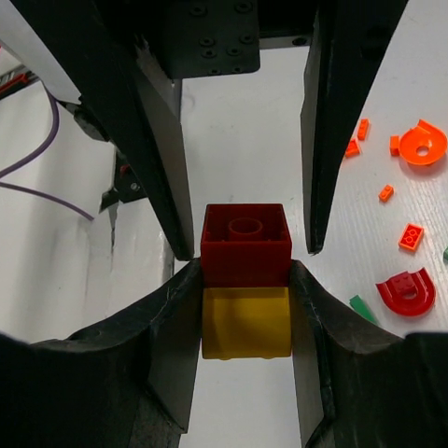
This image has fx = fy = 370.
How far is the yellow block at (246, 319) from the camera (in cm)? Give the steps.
True size ≈ 2.4 cm
Edges: (246, 287), (246, 357)
Size in pixels = 357 − 287 = 70 px
Distance = focal length × true size ÷ size in pixels = 370 × 2.4 ÷ 70 = 12.7 cm
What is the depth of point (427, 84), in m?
0.429
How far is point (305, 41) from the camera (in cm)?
14.7
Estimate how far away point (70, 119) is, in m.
0.723
